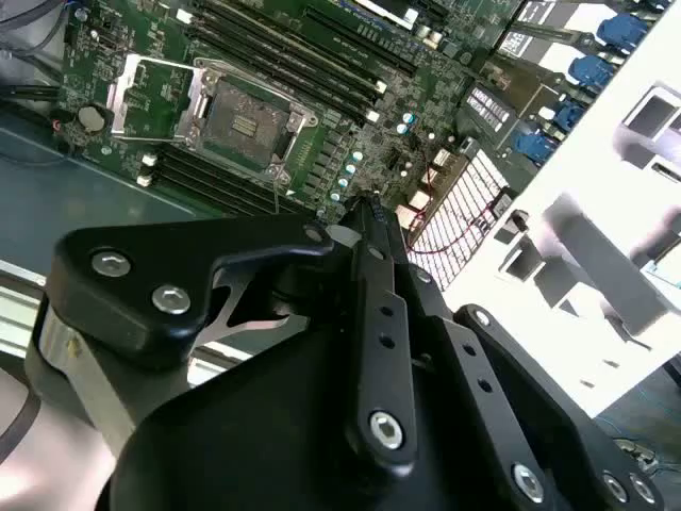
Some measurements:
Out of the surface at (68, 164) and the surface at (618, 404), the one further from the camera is the surface at (618, 404).
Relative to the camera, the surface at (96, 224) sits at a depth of 30.6 centimeters.
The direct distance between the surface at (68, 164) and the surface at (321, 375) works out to 35.9 centimeters.
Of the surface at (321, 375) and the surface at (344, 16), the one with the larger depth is the surface at (344, 16).
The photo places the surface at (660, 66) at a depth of 17.1 centimeters.
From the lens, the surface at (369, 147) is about 34.5 centimeters away.
